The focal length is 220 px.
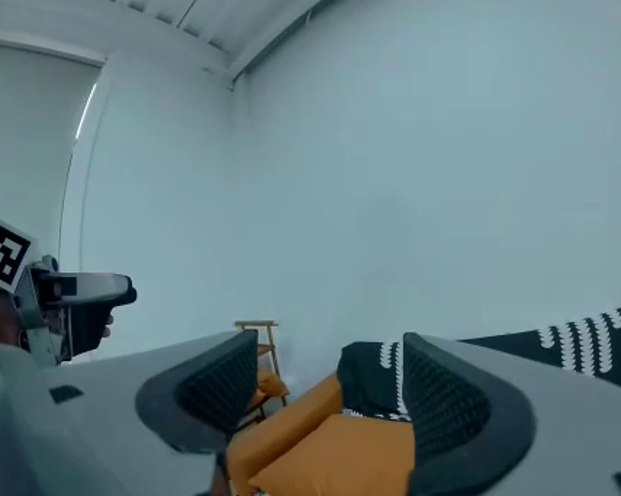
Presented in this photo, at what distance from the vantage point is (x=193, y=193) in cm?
123.0

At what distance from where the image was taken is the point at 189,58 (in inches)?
48.53

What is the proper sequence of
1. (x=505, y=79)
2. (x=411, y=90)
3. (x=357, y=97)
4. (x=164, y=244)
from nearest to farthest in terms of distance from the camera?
(x=505, y=79) < (x=411, y=90) < (x=357, y=97) < (x=164, y=244)

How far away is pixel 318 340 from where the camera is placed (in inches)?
41.78

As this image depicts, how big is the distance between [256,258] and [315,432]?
3.294 feet

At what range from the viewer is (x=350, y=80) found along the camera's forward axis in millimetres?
945

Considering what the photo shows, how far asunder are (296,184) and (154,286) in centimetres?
90.8

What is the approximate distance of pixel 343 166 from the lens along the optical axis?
979mm

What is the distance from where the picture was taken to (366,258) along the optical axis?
2.966 ft

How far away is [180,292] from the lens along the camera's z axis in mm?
1082

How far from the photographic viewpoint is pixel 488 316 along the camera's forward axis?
598mm

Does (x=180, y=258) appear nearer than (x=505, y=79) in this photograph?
No

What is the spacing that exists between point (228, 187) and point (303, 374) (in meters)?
1.250

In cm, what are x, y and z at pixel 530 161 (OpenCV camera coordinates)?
(73.3, -28.1, 49.4)

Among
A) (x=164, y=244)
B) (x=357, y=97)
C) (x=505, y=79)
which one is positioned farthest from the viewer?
(x=164, y=244)

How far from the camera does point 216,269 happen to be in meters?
1.265

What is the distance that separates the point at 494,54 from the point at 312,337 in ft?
5.034

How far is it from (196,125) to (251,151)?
42.5 cm

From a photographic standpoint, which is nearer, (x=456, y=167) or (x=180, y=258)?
(x=456, y=167)

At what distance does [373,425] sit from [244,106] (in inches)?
79.17

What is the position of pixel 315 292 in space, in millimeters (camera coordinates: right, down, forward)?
(24, 218, 1070)

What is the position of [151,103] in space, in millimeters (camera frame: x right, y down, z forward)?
(-1009, -869, 1049)

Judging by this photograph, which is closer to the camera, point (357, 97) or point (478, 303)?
point (478, 303)
